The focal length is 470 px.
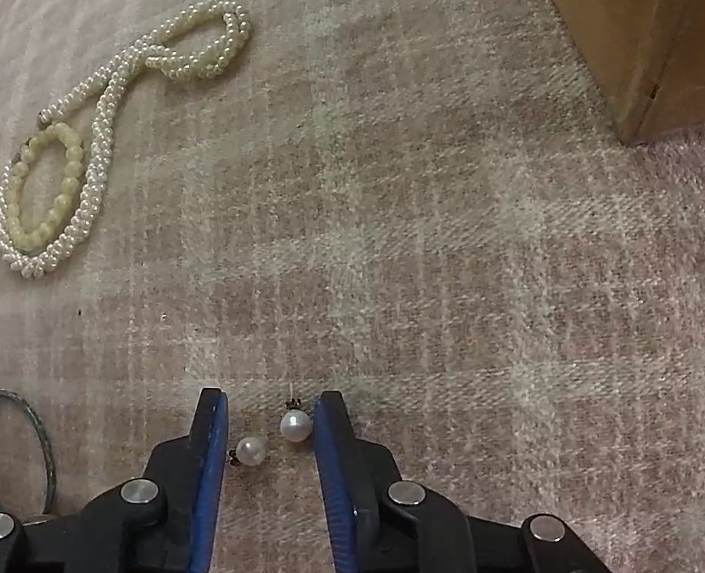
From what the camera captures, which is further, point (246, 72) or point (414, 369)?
point (246, 72)

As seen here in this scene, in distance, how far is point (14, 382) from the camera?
166 millimetres

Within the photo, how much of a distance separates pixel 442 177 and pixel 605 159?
4.6 centimetres

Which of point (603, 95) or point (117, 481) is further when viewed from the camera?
point (117, 481)

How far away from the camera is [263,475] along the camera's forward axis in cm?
12.4

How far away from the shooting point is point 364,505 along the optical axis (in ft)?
0.244

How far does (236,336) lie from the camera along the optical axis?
134 mm

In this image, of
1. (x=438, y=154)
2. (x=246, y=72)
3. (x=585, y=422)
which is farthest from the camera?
(x=246, y=72)

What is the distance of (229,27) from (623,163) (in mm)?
136

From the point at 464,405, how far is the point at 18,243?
0.630 feet

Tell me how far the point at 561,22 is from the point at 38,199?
220mm

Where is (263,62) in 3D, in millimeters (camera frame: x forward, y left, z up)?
(147, 28, 77)

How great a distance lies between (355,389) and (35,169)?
0.182 meters

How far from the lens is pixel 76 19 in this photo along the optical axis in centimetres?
19.9

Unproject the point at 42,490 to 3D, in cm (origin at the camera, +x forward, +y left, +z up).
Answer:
(15.3, 12.5, -8.8)

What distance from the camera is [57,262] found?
16.2 centimetres

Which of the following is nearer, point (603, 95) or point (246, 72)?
point (603, 95)

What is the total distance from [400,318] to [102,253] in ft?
0.365

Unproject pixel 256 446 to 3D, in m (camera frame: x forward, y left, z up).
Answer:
(0.125, 0.026, -0.045)

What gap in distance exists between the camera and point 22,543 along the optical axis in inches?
2.16

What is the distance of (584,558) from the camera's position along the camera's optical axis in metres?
0.062

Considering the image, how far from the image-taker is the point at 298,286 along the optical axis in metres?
0.131

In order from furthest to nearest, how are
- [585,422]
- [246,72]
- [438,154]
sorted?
[246,72]
[438,154]
[585,422]
